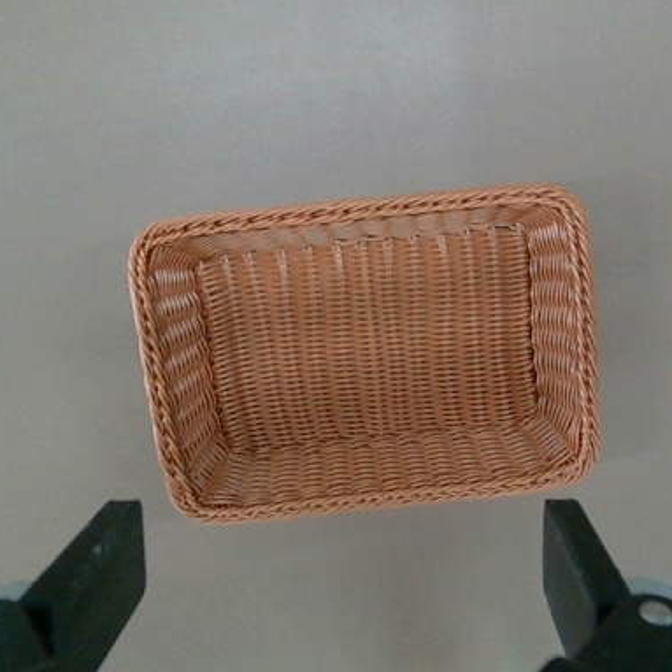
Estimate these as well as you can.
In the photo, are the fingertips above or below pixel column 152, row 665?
Above
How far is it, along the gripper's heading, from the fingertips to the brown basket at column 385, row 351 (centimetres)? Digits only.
41.0
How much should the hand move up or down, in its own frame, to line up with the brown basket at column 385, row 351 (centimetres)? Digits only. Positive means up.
-5.3
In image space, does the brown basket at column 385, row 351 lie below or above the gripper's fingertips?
Above
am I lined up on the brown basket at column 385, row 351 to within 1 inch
No
